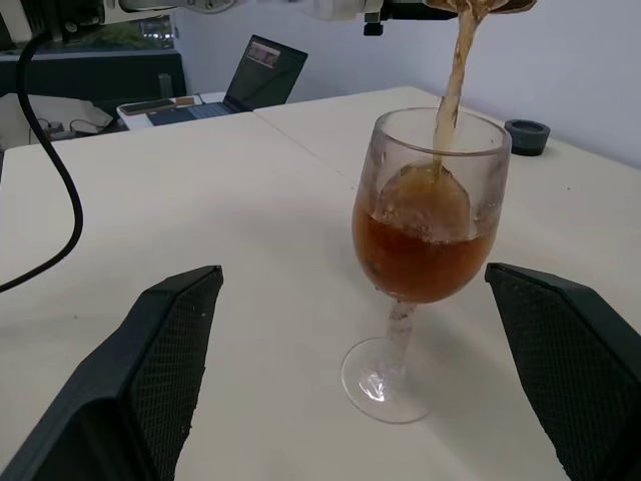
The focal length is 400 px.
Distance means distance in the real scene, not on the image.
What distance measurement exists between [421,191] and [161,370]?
0.14 meters

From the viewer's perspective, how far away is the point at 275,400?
251 millimetres

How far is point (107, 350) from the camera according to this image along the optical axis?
62mm

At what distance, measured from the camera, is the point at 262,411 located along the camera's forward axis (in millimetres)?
245

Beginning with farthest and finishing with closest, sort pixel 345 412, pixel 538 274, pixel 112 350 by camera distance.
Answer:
pixel 345 412, pixel 538 274, pixel 112 350

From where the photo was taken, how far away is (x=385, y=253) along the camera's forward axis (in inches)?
7.45

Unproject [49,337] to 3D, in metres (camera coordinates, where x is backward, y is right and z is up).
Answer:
(-0.290, -0.198, -0.072)

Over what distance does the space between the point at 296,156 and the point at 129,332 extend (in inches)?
20.50

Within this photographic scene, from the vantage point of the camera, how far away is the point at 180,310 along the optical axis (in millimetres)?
75

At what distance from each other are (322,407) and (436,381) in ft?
0.26

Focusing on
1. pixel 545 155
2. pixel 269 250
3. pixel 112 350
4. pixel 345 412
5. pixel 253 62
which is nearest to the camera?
pixel 112 350

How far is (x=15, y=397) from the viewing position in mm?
250

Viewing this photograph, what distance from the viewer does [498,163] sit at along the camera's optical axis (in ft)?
0.57

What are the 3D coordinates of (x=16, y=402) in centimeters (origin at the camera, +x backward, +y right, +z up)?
(-24.7, -19.0, -10.2)

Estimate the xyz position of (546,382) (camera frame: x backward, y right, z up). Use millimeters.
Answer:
(-78, 46, -28)

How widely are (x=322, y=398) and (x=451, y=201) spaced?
0.15 m

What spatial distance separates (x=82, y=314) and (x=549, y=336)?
328 mm

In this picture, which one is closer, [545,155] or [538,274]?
[538,274]

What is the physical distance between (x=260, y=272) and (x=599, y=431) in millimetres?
307

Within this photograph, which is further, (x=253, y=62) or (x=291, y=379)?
(x=253, y=62)

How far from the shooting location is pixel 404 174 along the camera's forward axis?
174 millimetres

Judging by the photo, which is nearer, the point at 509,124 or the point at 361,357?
the point at 361,357

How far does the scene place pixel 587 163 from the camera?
1.851 feet
